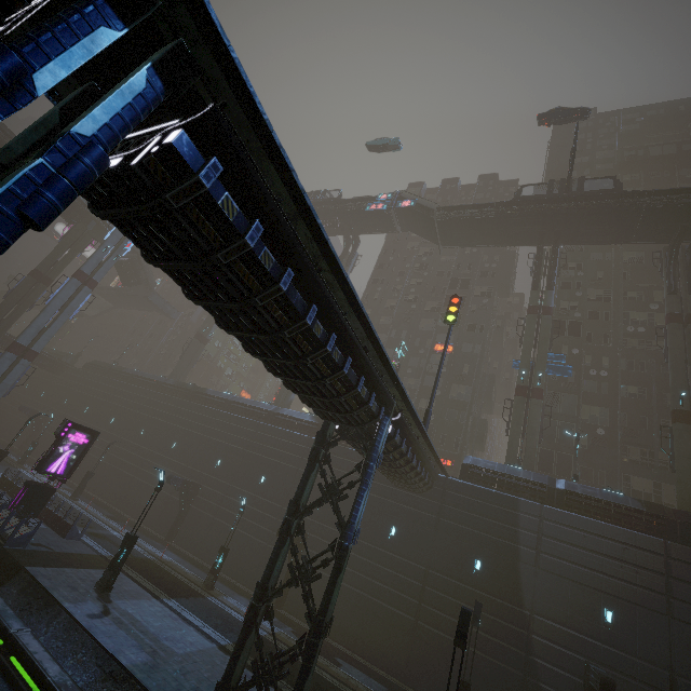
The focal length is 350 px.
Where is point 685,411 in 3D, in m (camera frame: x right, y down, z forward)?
(25.09, 4.91, 25.53)

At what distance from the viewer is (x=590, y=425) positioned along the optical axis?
33281 mm

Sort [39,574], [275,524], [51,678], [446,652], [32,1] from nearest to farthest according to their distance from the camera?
[32,1], [51,678], [39,574], [446,652], [275,524]

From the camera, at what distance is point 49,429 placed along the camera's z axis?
45.0 metres

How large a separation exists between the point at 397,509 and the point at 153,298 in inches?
1972

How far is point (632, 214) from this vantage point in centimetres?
3062

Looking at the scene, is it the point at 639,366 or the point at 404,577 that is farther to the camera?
the point at 639,366

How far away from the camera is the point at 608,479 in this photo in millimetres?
30547

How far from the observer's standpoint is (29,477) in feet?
105

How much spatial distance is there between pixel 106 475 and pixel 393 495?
31691mm

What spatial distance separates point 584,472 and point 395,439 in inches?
1025

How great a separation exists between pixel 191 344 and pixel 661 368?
54.7 meters

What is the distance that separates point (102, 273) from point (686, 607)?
52841 millimetres

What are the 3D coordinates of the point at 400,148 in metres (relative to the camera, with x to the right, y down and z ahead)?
(6.69, -24.17, 42.38)

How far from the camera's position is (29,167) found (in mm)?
3912

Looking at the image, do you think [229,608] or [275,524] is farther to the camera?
[275,524]

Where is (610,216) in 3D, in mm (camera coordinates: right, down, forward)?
(24130, -11746, 31453)

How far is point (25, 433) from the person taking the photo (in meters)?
46.7

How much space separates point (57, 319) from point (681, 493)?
178 feet

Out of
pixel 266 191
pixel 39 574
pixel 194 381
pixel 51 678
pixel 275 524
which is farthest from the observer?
pixel 194 381

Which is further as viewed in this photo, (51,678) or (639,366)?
(639,366)

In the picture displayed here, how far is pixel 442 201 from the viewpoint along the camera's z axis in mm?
56188

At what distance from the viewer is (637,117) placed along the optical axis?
53125mm
